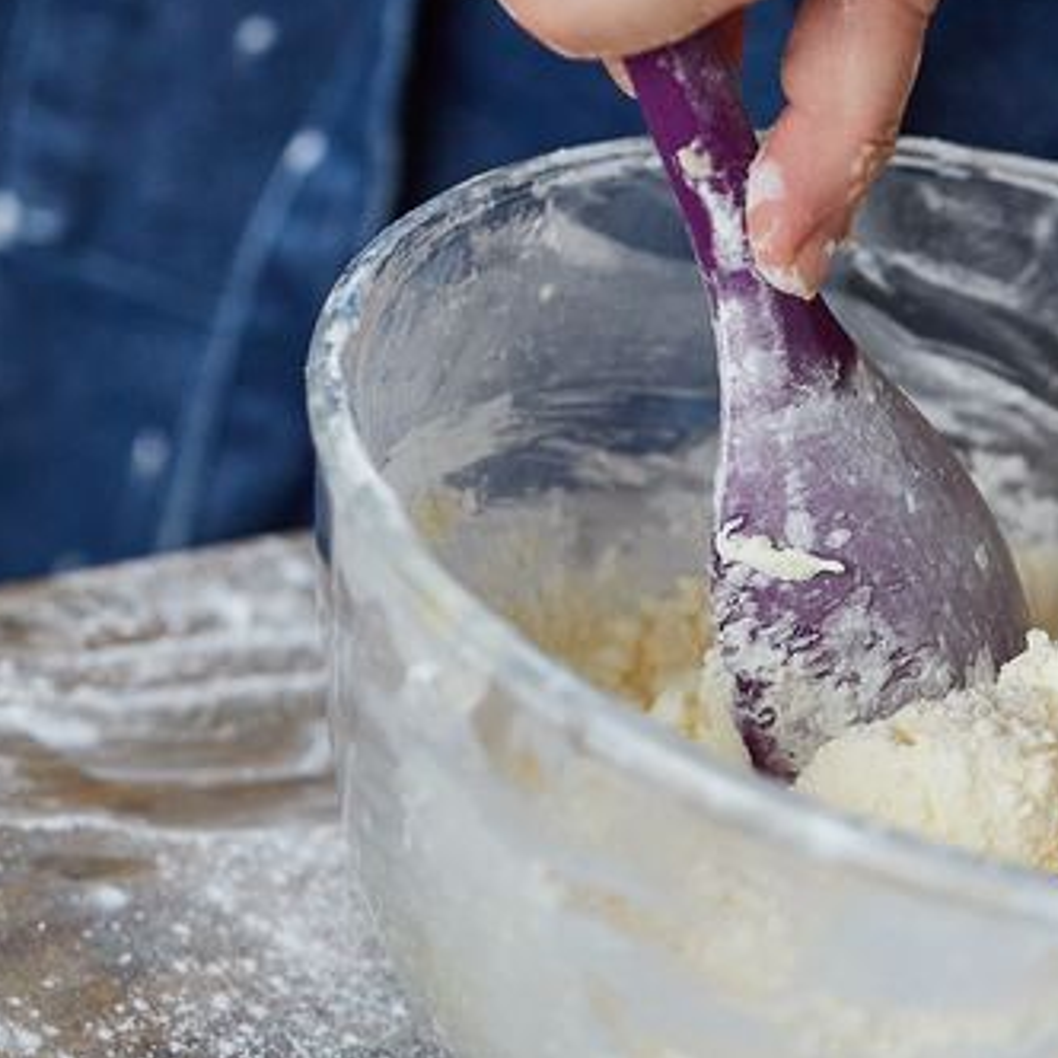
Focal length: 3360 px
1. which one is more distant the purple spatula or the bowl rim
the purple spatula
